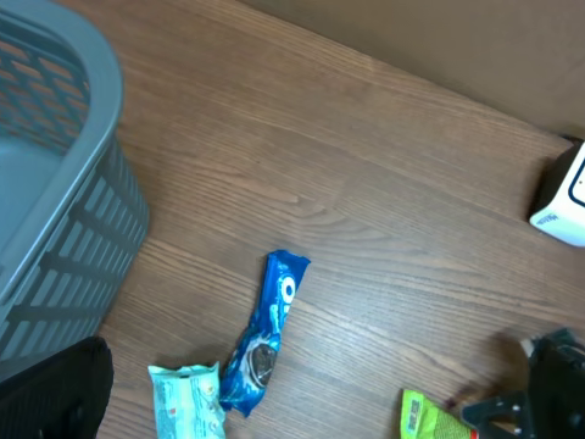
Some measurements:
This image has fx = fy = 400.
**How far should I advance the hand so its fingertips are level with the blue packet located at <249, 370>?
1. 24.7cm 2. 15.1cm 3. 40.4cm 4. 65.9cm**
1.

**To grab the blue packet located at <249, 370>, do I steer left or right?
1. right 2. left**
2.

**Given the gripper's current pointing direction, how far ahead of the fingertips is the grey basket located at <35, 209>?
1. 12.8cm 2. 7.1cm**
1.

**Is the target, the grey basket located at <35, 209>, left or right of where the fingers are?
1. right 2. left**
2.

